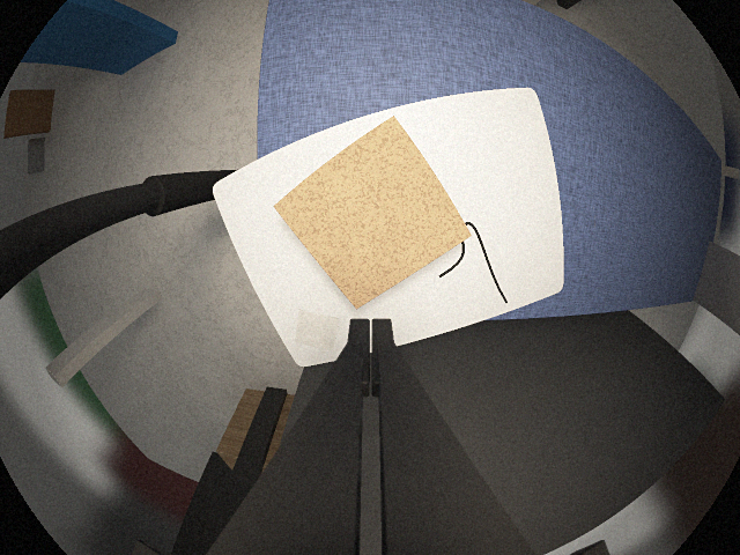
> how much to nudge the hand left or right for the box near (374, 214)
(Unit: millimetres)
right: 5
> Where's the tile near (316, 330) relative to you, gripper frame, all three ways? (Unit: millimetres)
left: 113, down: 237 and forward: 335
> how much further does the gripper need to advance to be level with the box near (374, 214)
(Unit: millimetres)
267
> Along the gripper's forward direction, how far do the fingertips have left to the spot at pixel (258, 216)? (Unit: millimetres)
341
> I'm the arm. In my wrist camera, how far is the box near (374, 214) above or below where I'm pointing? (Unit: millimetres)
up: 8
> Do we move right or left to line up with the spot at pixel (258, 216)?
left
